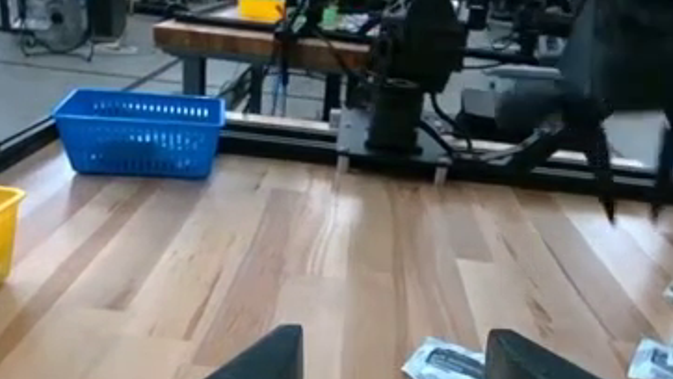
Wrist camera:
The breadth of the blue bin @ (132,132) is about 14.2 cm.
